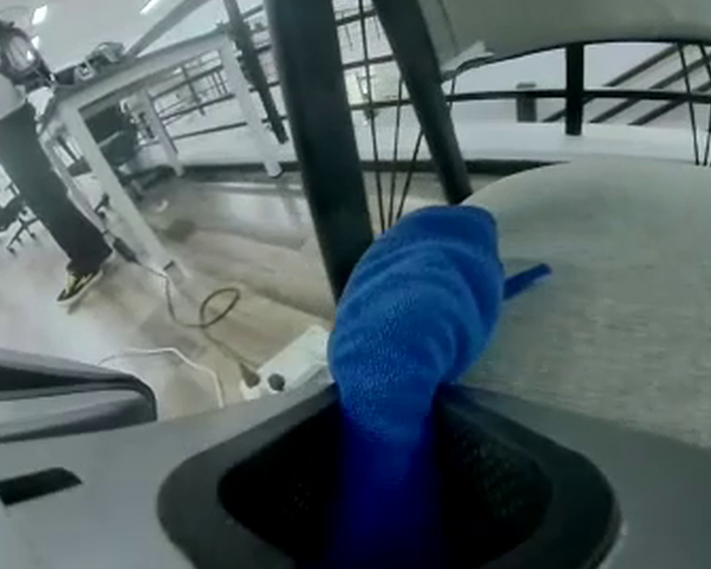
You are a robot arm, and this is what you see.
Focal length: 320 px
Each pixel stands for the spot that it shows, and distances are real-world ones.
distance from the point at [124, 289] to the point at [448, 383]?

around 150.7 cm

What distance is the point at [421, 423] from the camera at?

around 9.2 cm

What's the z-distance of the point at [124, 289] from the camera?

around 122.8 cm

